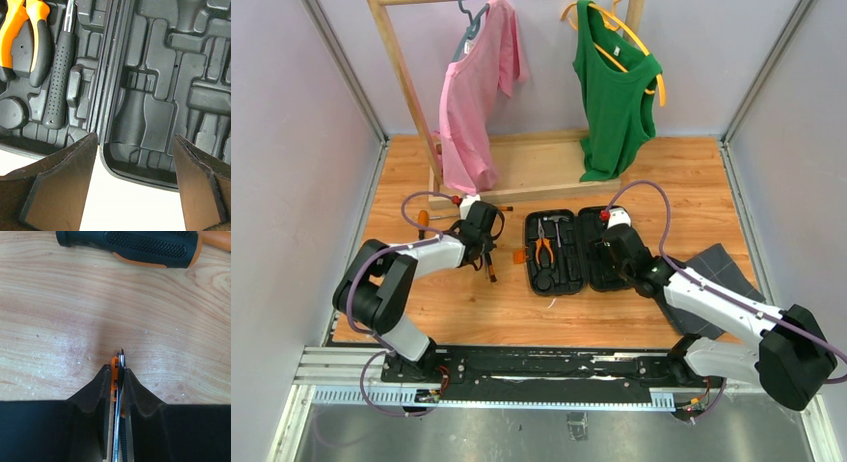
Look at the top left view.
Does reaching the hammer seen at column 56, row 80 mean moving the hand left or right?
left

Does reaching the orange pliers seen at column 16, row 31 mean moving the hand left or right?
left

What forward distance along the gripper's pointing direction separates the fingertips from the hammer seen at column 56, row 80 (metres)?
about 0.073m

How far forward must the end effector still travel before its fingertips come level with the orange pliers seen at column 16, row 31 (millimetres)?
about 116mm

